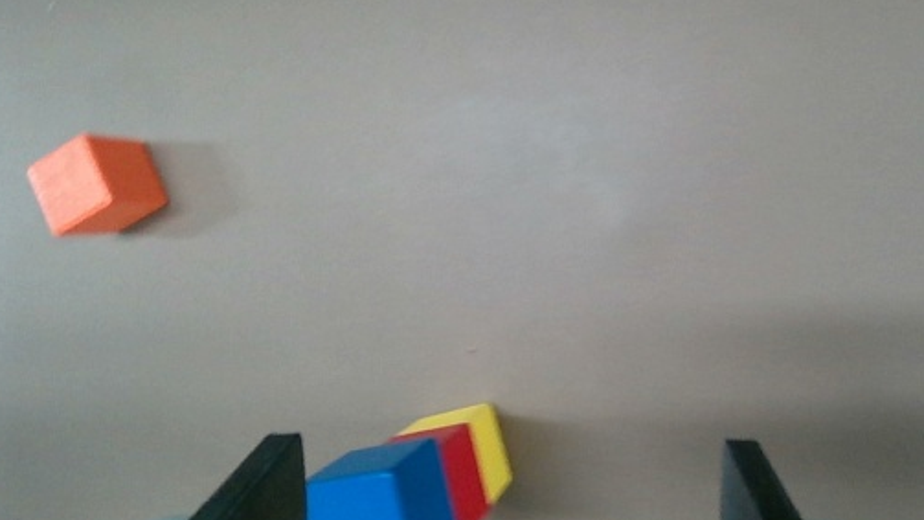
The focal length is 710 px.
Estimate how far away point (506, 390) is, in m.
0.436
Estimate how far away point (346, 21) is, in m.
0.461
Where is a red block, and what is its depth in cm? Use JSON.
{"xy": [456, 447], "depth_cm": 36.4}
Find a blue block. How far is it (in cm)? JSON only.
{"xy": [377, 502], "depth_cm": 29.2}
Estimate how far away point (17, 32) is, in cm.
51.3
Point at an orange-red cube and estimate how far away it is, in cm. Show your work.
Location: (96, 184)
Endpoints: (76, 136), (116, 231)
Size in the image = sqrt((116 - 76)^2 + (231 - 136)^2) = 103 px
Physical size: about 6.8 cm
Distance = focal length * physical size / size in the image = 710 * 6.8 / 103 = 46.9 cm
